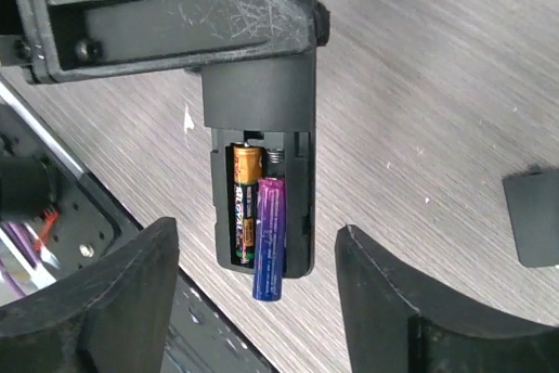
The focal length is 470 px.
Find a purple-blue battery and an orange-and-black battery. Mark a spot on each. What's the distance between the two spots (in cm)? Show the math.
Purple-blue battery: at (271, 193), depth ≈ 15.8 cm
Orange-and-black battery: at (248, 155), depth ≈ 16.1 cm
Gap in the image plane ≈ 1.5 cm
Depth gap = 16.1 - 15.8 = 0.3 cm
Total distance = √(gap in the image plane² + depth gap²) = √(1.5² + 0.3²) = 1.5 cm
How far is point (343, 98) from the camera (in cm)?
33.5
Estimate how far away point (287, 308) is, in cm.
35.6
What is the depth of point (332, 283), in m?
0.341
